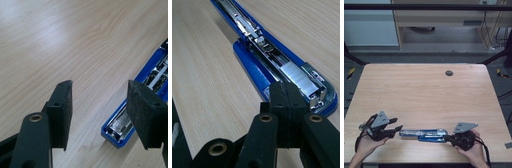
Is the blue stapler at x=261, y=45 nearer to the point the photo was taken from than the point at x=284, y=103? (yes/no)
no
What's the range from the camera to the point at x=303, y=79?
approximately 118 mm
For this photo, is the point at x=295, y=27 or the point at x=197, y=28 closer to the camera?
the point at x=295, y=27
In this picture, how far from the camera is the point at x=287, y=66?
approximately 128 mm
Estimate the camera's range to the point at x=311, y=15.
approximately 206 mm
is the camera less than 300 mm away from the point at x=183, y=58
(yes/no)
yes
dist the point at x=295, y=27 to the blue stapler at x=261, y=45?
approximately 76 mm
